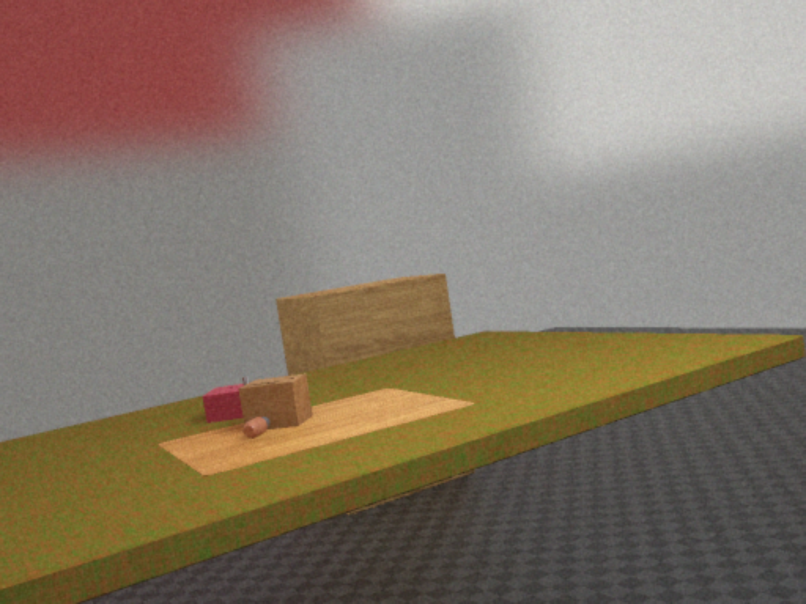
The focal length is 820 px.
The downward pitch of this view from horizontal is 4 deg.
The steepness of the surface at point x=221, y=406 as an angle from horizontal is 90 deg.
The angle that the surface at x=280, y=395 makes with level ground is 90 deg.
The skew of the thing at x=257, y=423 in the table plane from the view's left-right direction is 72 deg.
